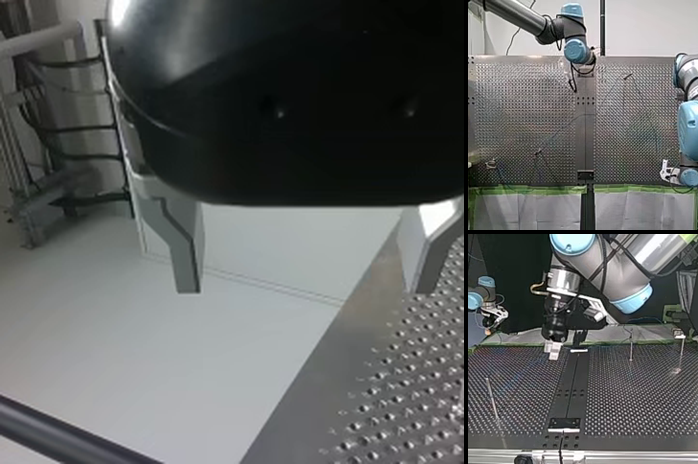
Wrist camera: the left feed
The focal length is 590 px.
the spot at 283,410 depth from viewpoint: 0.4 metres.
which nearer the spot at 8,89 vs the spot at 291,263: The spot at 291,263.
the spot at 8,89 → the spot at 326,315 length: 1.3 metres.
